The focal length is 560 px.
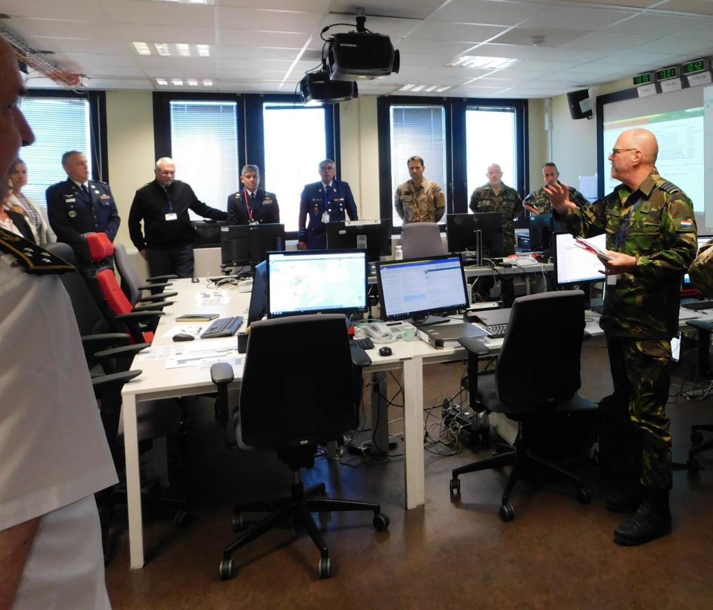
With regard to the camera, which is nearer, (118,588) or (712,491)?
(118,588)

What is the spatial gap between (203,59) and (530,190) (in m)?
5.39

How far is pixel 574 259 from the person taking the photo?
3436mm

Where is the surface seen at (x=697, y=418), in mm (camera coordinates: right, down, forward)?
(2164, 720, 3576)

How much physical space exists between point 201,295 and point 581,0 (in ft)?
12.0

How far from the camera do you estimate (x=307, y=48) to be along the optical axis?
17.2ft

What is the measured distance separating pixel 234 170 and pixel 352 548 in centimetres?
615

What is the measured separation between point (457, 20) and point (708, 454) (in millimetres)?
3648

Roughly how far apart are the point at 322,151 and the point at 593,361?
4700 millimetres

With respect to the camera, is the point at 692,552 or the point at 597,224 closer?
the point at 692,552

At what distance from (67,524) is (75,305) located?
254 cm

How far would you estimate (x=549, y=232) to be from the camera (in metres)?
4.92

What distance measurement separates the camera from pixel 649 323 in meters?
2.34

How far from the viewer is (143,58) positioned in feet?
18.0

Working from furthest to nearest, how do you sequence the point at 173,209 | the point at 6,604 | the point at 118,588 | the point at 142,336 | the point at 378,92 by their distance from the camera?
1. the point at 378,92
2. the point at 173,209
3. the point at 142,336
4. the point at 118,588
5. the point at 6,604

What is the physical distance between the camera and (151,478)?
2.62 meters

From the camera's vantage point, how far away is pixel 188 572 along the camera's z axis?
2.18 m

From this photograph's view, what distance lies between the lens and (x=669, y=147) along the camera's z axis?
662cm

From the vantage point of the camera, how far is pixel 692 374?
172 inches

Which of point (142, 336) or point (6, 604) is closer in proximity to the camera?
point (6, 604)

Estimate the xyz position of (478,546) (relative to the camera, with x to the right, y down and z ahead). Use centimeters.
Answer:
(50, 99, 230)

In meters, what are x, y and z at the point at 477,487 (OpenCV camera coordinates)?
(0.60, 0.90, 2.80)

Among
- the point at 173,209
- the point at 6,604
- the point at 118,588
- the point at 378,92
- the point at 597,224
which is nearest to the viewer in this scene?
the point at 6,604
